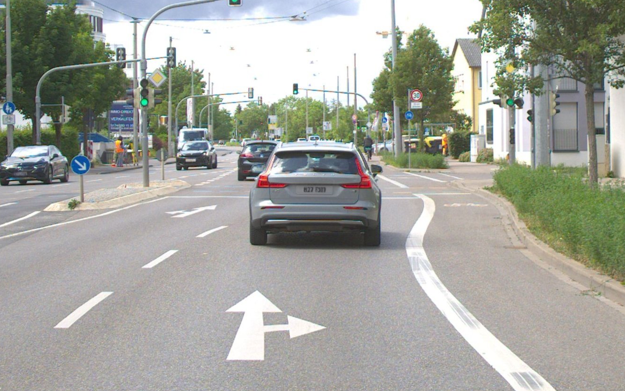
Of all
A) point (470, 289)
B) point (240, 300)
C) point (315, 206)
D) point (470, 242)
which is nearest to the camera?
point (240, 300)

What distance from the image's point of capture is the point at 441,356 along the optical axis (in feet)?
37.7

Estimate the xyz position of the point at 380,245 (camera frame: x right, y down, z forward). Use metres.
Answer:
(0.93, 0.68, 22.18)

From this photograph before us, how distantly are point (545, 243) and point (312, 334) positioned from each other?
10.3 meters

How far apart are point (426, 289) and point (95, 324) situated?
4.56 meters

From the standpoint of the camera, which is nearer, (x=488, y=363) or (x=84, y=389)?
(x=84, y=389)

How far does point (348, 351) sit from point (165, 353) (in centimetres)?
132

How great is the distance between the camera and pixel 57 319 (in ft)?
44.5

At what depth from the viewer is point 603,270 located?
17.6 meters

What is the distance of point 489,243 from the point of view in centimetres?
2418

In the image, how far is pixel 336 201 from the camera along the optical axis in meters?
21.6

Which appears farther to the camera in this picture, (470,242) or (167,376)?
(470,242)

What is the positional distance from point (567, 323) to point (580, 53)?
16208 mm

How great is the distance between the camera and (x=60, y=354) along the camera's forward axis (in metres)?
11.3

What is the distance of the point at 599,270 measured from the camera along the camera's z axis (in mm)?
17725

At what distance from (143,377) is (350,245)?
522 inches

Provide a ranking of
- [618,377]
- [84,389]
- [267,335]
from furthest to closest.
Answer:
[267,335], [618,377], [84,389]

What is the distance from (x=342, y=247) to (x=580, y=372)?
12.0 m

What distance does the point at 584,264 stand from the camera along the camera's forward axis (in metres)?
18.4

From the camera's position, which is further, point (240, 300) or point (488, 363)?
point (240, 300)

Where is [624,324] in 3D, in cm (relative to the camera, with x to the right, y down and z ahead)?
(261, 107, 1356)

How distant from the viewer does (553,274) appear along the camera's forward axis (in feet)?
60.6

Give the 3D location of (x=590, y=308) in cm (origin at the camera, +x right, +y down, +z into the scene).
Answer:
(256, 103, 1484)
